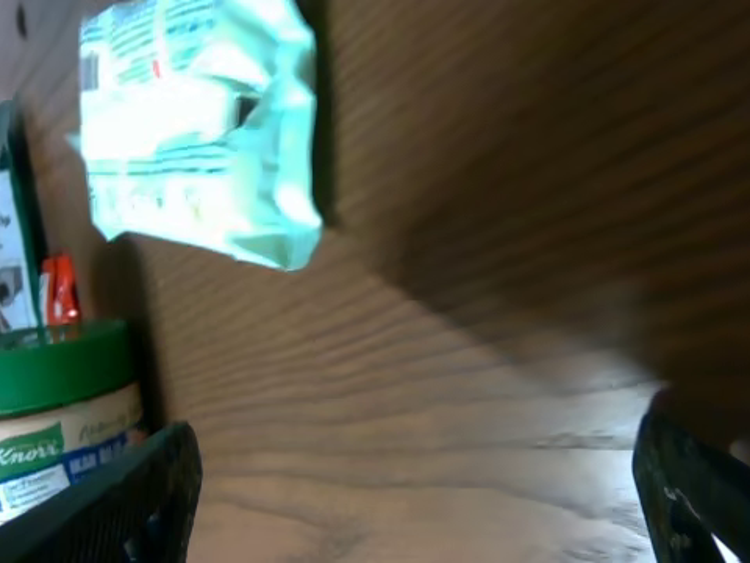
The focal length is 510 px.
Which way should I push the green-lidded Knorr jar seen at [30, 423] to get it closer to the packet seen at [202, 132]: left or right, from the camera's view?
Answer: right
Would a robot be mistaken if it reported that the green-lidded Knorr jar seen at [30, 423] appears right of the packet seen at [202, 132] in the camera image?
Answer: yes
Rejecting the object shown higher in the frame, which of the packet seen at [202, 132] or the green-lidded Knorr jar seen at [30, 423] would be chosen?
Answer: the green-lidded Knorr jar
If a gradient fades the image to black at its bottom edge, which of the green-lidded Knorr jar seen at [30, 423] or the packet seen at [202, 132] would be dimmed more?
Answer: the green-lidded Knorr jar
